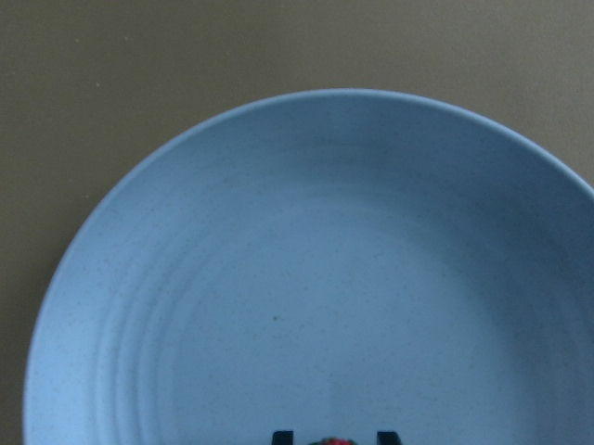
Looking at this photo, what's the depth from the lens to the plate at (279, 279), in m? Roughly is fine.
About 0.17m.
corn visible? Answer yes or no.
no
